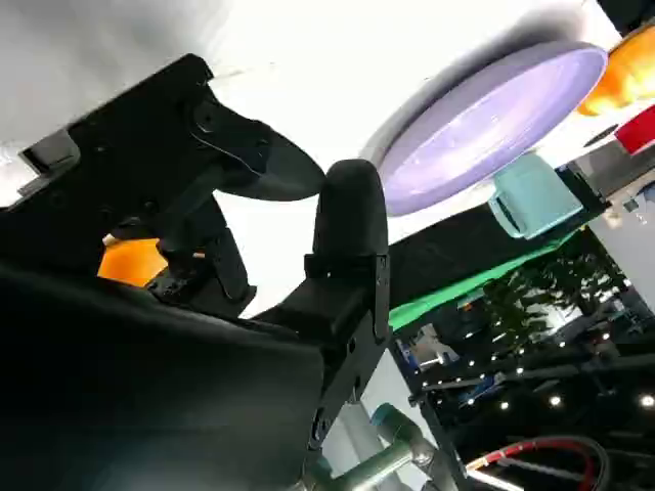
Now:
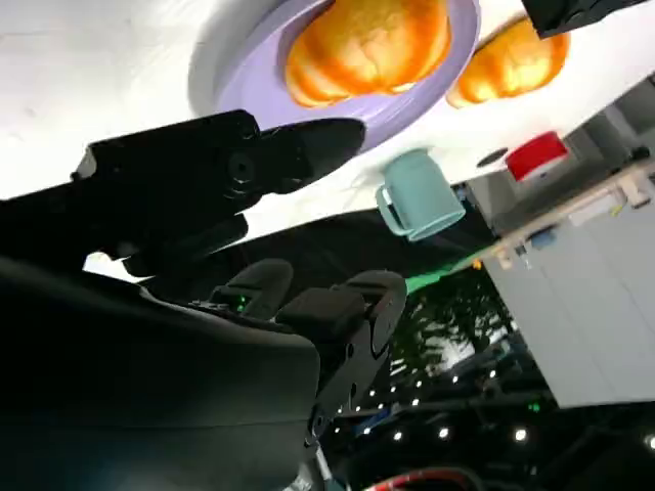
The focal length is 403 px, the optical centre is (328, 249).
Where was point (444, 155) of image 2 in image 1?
[550, 149]
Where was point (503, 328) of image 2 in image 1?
[614, 287]
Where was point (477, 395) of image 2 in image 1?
[590, 360]
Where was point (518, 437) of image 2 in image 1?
[645, 403]
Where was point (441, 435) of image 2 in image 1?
[553, 403]
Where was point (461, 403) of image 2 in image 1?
[571, 369]
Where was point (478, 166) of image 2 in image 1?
[585, 146]
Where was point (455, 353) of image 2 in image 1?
[561, 318]
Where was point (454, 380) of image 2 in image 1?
[561, 345]
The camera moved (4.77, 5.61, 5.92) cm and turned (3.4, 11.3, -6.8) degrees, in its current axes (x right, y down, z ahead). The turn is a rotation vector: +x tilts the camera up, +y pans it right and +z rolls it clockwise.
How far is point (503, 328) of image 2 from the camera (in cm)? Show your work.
Same point in image 1: (614, 287)
Lens distortion: small
Corrected for the turn = (614, 287) rotated by (-3.4, -11.3, 6.8) degrees = (503, 332)
Disparity in y = 332 - 328 = 4 px, too small to triangulate
Depth ~ 420.4 cm
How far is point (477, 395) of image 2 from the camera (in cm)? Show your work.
Same point in image 1: (590, 360)
Lens distortion: small
Corrected for the turn = (590, 360) rotated by (-3.4, -11.3, 6.8) degrees = (478, 398)
Disparity in y = 398 - 395 = 3 px, too small to triangulate
Depth ~ 450.6 cm
